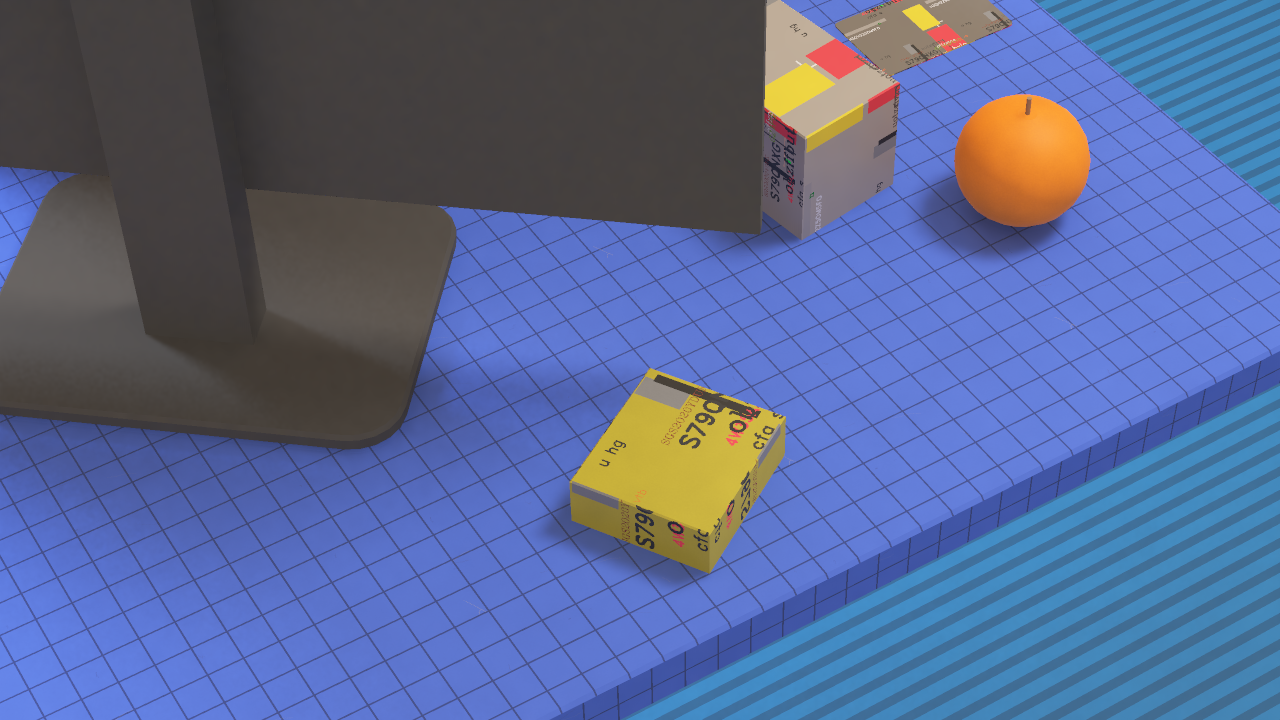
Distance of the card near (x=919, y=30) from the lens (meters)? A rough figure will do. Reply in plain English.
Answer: In camera coordinates, the card near (x=919, y=30) has a depth of 1.4 m.
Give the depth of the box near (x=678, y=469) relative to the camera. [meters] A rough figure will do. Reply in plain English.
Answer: The distance between the lens and the box near (x=678, y=469) is 1.2 m.
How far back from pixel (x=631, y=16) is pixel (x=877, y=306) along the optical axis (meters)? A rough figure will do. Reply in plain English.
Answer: The front-to-back separation from pixel (x=631, y=16) back to pixel (x=877, y=306) is 0.2 m.
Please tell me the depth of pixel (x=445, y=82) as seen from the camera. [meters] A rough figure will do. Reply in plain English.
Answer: Along the camera's viewing axis, pixel (x=445, y=82) is 1.1 m out.
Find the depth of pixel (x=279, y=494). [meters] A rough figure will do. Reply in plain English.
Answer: The camera sees pixel (x=279, y=494) at a depth of 1.2 m.
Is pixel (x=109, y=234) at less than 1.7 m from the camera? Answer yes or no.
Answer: yes
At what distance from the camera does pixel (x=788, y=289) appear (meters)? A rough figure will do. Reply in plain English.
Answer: The z-distance from the camera to pixel (x=788, y=289) is 1.3 m.
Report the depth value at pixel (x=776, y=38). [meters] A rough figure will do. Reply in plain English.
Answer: In this image, the depth of pixel (x=776, y=38) is roughly 1.3 m.
